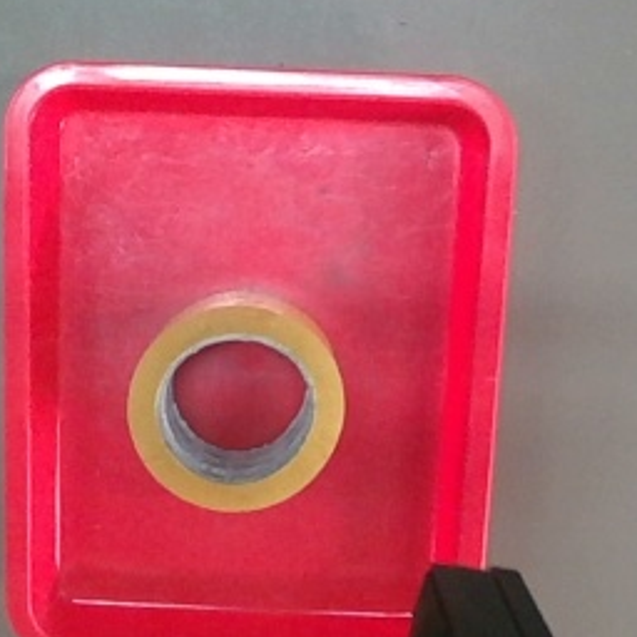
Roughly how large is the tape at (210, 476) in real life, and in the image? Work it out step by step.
Actual size: about 11.4 cm
Opposite edges: (236, 294), (236, 511)
Size in the image = 511 - 294 = 217 px
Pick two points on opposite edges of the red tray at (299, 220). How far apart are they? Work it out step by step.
Actual size: about 26.3 cm
Opposite edges: (6, 361), (496, 380)
Size in the image = sqrt((496 - 6)^2 + (380 - 361)^2) = 490 px
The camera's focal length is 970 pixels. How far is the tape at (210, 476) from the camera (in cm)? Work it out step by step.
Depth = focal length * actual size / size in the image = 970 * 11.4 / 217 = 51.0 cm
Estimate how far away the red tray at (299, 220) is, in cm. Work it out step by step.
Depth = focal length * actual size / size in the image = 970 * 26.3 / 490 = 52.1 cm
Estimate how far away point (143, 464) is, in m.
0.552
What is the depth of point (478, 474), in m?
0.524
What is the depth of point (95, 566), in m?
0.561
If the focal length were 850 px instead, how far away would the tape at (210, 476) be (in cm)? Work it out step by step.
Depth = focal length * actual size / size in the image = 850 * 11.4 / 217 = 44.7 cm
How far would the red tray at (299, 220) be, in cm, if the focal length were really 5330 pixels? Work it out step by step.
Depth = focal length * actual size / size in the image = 5330 * 26.3 / 490 = 286.1 cm
